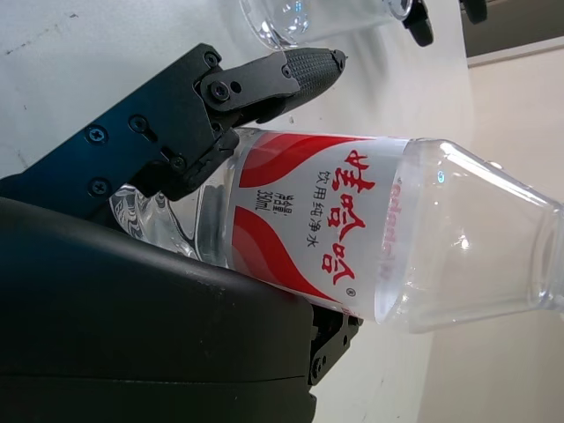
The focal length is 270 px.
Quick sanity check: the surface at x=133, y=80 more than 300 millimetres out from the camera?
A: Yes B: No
B

